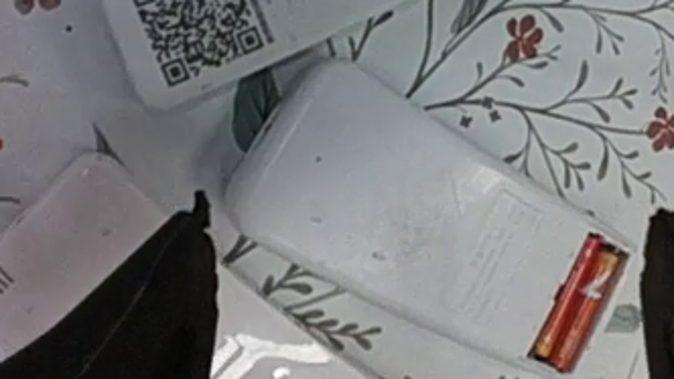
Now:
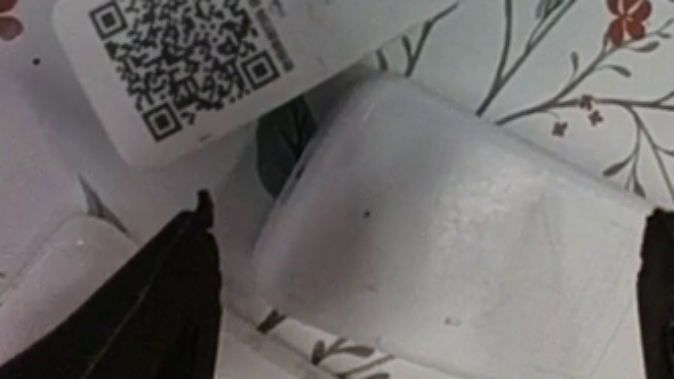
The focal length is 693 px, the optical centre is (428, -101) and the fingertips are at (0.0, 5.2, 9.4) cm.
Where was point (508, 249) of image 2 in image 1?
[425, 206]
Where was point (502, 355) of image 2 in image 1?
[415, 287]
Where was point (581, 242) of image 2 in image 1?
[484, 209]
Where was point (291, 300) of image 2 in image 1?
[255, 224]
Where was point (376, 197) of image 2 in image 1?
[326, 149]
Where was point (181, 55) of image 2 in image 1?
[194, 24]
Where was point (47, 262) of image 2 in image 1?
[58, 192]
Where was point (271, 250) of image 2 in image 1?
[241, 187]
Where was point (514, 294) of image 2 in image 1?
[427, 241]
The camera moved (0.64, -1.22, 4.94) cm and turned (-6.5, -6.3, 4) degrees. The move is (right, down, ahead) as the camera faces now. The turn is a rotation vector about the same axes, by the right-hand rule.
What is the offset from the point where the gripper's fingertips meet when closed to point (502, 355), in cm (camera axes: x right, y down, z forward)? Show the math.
In image 1: (415, 287)
Lens distortion: too large to triangulate
Depth ≈ 12.5 cm
Right of the camera ≈ 1.6 cm
Down from the camera ≈ 9.7 cm
Offset = (right, down, depth) − fingertips = (1.6, 9.7, 12.5) − (0.0, 5.2, 9.4) = (1.6, 4.5, 3.1) cm
Between the fingers? no
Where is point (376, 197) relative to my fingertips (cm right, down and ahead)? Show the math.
In image 1: (326, 149)
Lens distortion: significant, but it mostly cancels in the depth
Corrected for the turn = (326, 149) rotated by (6.5, 6.3, -4) degrees = (419, 65)
Disparity in y = 65 − 197 = -132 px
Pixels from centre = 65 − (-101) = 166 px
Depth = (focal length × move down − pixels from centre × move ahead) / disparity = (693 × (-1.22) − 166 × 4.94) / (-132) = (-845.46 − 820.04) / (-132) = -1665.5 / (-132) = 12.6 cm
Right of the camera ≈ -1.0 cm
Down from the camera ≈ 5.8 cm
Offset = (right, down, depth) − fingertips = (-1.0, 5.8, 12.6) − (0.0, 5.2, 9.4) = (-1.0, 0.6, 3.2) cm
Between the fingers? no
